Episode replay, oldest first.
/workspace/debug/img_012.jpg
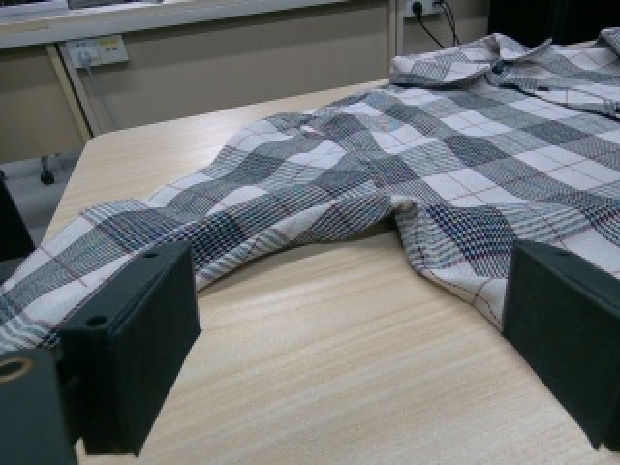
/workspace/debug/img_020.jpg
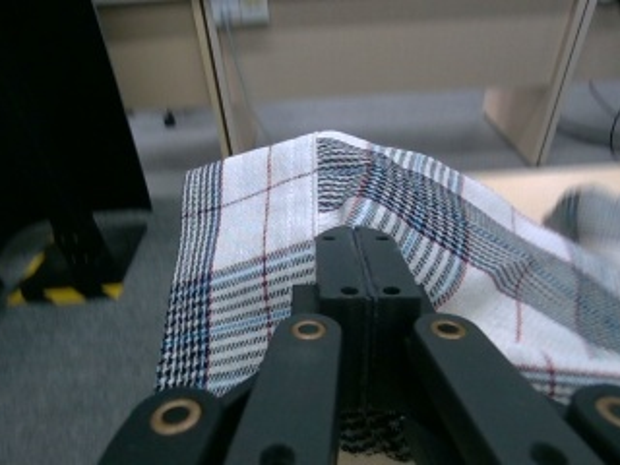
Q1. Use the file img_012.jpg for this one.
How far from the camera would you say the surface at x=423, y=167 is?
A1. 28.1 cm.

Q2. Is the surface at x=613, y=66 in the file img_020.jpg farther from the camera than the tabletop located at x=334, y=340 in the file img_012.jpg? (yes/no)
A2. Yes.

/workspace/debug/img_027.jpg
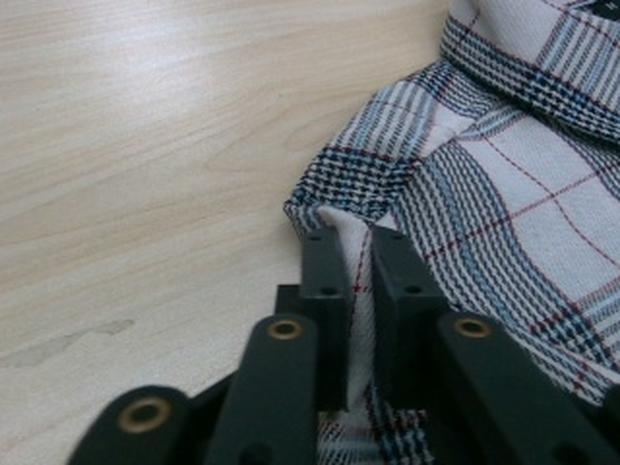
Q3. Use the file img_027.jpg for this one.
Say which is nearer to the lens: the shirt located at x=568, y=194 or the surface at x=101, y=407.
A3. The surface at x=101, y=407.

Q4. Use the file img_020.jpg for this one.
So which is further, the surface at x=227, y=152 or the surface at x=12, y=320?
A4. The surface at x=227, y=152.

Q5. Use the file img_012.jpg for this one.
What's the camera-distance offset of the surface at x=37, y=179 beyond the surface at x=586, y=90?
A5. 181.0 cm.

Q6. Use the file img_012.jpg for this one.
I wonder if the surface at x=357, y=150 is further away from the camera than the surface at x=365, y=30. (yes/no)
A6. No.

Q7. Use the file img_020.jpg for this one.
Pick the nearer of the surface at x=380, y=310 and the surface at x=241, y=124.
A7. The surface at x=380, y=310.

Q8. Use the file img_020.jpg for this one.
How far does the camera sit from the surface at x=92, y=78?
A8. 103.9 cm.

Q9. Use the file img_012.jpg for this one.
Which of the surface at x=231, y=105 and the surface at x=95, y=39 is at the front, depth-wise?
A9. The surface at x=95, y=39.

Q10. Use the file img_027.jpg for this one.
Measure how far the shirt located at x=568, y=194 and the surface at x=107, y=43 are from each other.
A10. 16.5 cm.

